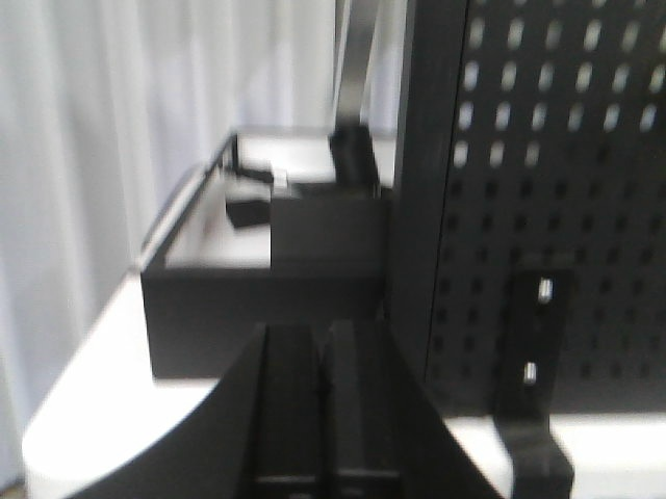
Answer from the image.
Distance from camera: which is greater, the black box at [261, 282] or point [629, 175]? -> The black box at [261, 282]
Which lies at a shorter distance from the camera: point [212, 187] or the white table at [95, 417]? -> The white table at [95, 417]
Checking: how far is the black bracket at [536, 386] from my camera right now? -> ~26.5 cm
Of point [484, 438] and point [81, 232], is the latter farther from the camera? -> Yes
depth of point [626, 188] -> ~23.7 cm
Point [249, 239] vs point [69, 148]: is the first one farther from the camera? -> No
